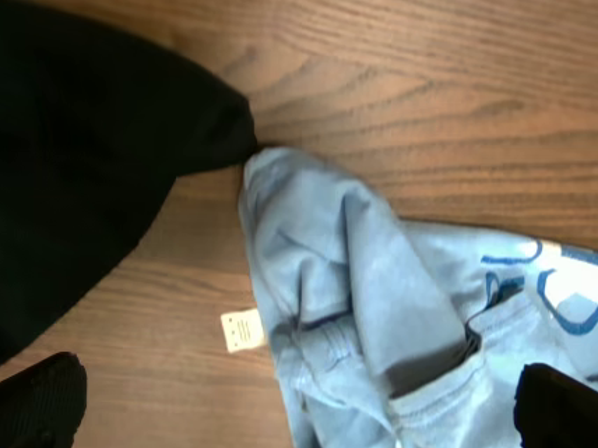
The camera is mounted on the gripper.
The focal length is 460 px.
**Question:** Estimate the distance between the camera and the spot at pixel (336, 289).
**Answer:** 9.6 inches

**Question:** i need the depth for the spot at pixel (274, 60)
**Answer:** 8.9 inches

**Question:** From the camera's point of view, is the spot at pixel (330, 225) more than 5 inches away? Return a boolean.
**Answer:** true

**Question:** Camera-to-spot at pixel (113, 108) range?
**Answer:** 8.3 inches

